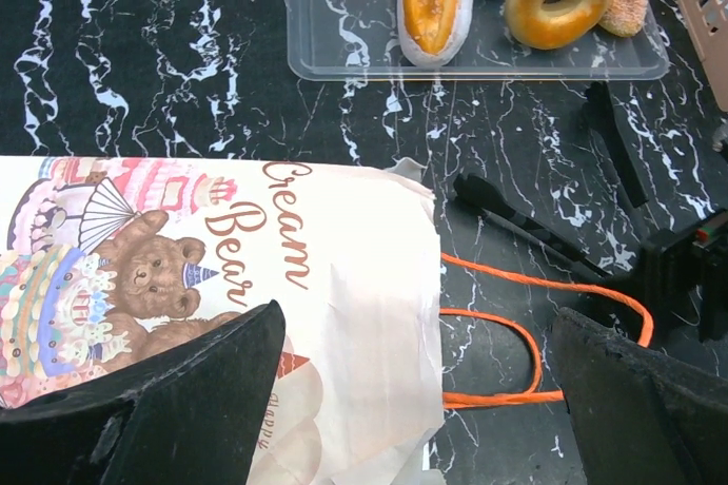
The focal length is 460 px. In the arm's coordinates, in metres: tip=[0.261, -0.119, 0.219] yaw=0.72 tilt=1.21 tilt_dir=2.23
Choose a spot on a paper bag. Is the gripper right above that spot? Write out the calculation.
Paper bag: at (139, 247)
Going straight down, the gripper lands at: (395, 347)
Gap right in the picture ≈ -0.133 m
Gap up in the picture ≈ 0.050 m
Picture right, in the arm's axes = (cos(yaw), sin(yaw)) = (cos(0.72), sin(0.72)) = (0.752, 0.659)
Picture up, in the arm's axes = (-sin(yaw), cos(yaw)) = (-0.659, 0.752)
Move = gap right * picture right + gap up * picture up = -0.133 * (0.752, 0.659) + 0.050 * (-0.659, 0.752) = (-0.133, -0.050) m
New position = tip + move = (0.261, -0.119) + (-0.133, -0.050) = (0.128, -0.169) m
Length of the move = sqrt((-0.133)^2 + (-0.050)^2) = 0.142 m
Lined up (within 0.02 m)? 0.142 >= 0.02, so no
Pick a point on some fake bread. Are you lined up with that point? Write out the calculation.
Fake bread: at (434, 20)
Going straight down, the gripper lands at: (395, 347)
Gap right in the picture ≈ 0.035 m
Gap up in the picture ≈ 0.299 m
Picture right, in the arm's axes = (cos(yaw), sin(yaw)) = (cos(0.72), sin(0.72)) = (0.752, 0.659)
Picture up, in the arm's axes = (-sin(yaw), cos(yaw)) = (-0.659, 0.752)
Move = gap right * picture right + gap up * picture up = 0.035 * (0.752, 0.659) + 0.299 * (-0.659, 0.752) = (-0.171, 0.248) m
New position = tip + move = (0.261, -0.119) + (-0.171, 0.248) = (0.090, 0.129) m
Length of the move = sqrt((-0.171)^2 + 0.248^2) = 0.301 m
Lined up (within 0.02 m)? 0.301 >= 0.02, so no
